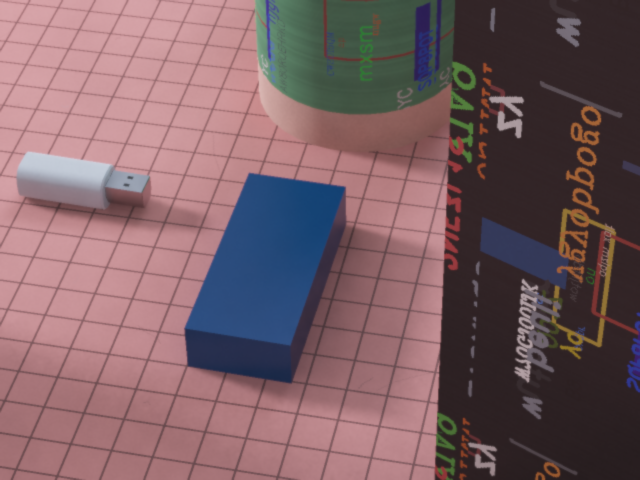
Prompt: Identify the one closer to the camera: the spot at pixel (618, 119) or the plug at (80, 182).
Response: the spot at pixel (618, 119)

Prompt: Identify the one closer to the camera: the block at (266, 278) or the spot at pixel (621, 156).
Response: the spot at pixel (621, 156)

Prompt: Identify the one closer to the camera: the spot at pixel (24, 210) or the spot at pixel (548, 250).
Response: the spot at pixel (548, 250)

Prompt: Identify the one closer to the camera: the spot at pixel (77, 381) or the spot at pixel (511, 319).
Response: the spot at pixel (511, 319)

